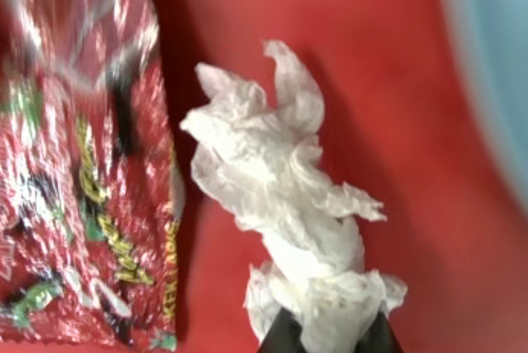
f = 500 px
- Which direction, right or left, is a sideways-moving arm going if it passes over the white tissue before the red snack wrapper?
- left
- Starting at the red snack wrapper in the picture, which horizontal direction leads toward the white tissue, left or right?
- right
